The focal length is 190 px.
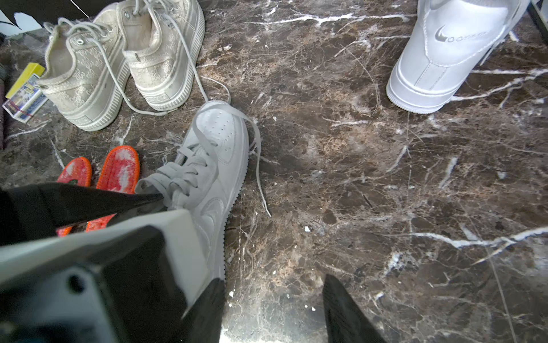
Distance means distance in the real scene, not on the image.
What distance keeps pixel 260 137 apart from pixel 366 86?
17.1cm

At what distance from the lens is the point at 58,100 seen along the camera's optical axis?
0.961ft

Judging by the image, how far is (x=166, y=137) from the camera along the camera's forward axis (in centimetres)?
31.7

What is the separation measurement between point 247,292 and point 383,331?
0.15 meters

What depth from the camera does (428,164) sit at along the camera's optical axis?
0.766 feet

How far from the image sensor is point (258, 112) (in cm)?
30.0

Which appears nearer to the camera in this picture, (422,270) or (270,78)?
(422,270)

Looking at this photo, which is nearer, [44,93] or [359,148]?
[359,148]

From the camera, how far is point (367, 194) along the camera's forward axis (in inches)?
9.27

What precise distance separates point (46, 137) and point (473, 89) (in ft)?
2.33

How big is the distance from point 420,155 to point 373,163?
56mm

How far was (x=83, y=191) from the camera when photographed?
0.355ft

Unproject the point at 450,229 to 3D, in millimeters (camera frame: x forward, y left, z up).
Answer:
(209, -196, -54)

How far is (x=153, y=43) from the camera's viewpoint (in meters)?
0.28

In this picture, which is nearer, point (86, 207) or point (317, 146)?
point (86, 207)

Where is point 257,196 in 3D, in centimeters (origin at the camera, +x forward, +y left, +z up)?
(25.9, 1.8, -2.6)

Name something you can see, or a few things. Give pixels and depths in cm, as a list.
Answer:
- shoe (213,154): 21.5 cm

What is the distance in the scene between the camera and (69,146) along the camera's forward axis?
35.1 centimetres
